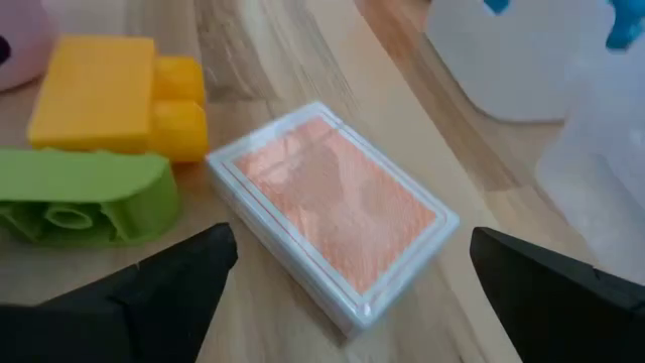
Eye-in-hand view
> State the distance between the gripper fingertips and the card pack at (331, 226).
17 mm
